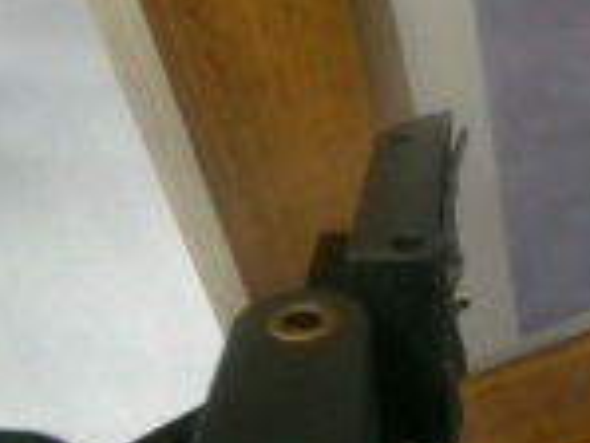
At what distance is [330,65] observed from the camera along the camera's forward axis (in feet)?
0.30

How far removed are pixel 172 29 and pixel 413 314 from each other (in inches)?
1.37

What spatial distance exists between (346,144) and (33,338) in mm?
131

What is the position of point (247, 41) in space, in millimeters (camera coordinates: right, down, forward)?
(-4, -18, 86)

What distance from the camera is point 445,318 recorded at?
79 millimetres

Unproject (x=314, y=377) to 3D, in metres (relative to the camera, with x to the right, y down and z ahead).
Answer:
(0.002, 0.012, 0.066)

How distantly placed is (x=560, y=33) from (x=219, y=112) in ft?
0.14

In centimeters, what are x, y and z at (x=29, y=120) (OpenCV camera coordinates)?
(-6.8, -2.7, 24.0)

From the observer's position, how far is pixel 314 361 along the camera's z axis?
0.07 meters

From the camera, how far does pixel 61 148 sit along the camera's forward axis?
9.19 inches

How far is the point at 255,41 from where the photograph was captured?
0.09 m

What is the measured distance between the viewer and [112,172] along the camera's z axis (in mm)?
227

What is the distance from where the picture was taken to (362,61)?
0.302 ft

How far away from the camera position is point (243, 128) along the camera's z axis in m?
0.09

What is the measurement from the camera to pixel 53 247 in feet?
0.72

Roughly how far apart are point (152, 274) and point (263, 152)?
122 millimetres
